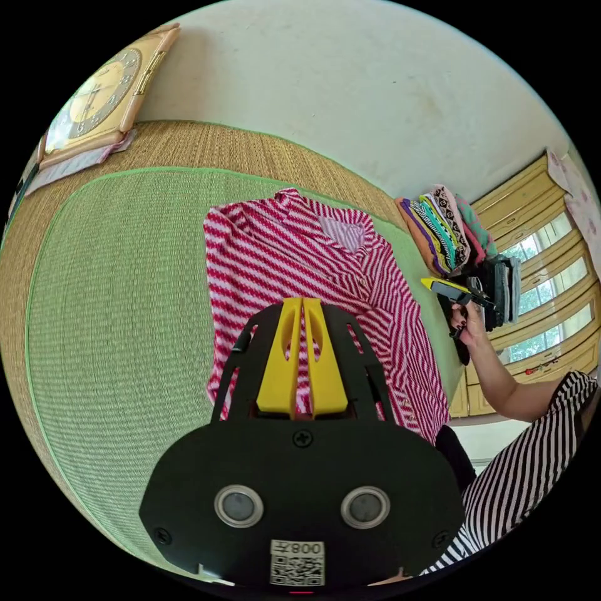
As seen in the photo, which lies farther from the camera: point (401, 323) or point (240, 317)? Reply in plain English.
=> That would be point (401, 323).
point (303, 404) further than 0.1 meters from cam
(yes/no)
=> Yes
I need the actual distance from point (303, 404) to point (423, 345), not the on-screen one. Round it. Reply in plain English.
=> Looks like 0.45 meters.
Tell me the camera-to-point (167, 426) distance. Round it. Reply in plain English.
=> I'd say 0.15 meters.
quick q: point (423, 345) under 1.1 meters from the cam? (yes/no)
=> Yes
